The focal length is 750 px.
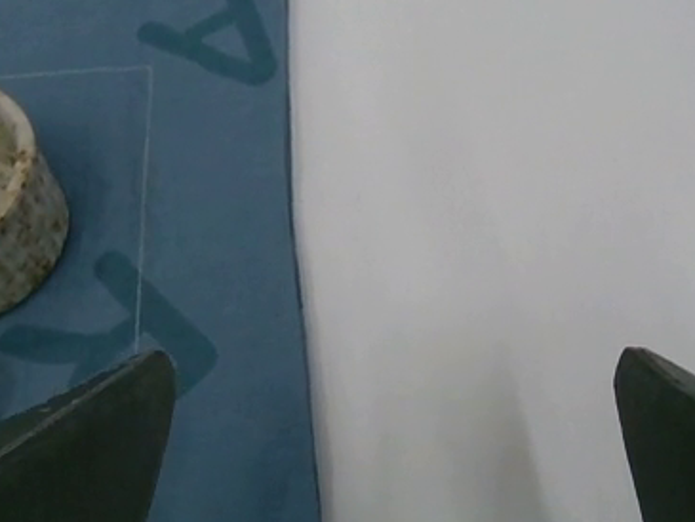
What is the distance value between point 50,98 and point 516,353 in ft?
0.630

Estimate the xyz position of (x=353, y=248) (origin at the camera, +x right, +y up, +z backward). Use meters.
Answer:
(0.002, 0.004, -0.242)

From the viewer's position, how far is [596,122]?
0.262 metres

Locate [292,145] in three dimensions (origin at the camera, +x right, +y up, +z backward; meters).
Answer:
(-0.019, 0.040, -0.266)

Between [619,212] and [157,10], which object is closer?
[619,212]

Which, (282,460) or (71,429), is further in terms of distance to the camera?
(282,460)

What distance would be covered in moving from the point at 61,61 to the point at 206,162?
79mm

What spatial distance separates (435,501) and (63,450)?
4.67 inches

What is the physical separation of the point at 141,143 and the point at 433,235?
4.27 inches

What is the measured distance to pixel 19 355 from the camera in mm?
229

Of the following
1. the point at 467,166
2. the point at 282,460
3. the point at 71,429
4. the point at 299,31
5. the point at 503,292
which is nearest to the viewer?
the point at 71,429

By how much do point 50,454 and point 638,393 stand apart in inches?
3.93

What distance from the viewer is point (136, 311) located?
0.769 feet

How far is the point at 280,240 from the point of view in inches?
9.59

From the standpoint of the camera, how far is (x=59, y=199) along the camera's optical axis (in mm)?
241

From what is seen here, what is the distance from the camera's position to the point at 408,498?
200 millimetres

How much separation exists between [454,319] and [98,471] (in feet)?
0.429

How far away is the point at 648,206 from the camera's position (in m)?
0.242

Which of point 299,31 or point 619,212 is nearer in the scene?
point 619,212

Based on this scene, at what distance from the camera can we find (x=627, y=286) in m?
0.228

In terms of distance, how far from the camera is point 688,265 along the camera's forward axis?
0.754 feet

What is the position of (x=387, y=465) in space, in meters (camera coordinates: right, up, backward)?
(0.011, -0.056, -0.205)

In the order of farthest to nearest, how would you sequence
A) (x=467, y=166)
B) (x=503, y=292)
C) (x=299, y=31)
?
1. (x=299, y=31)
2. (x=467, y=166)
3. (x=503, y=292)
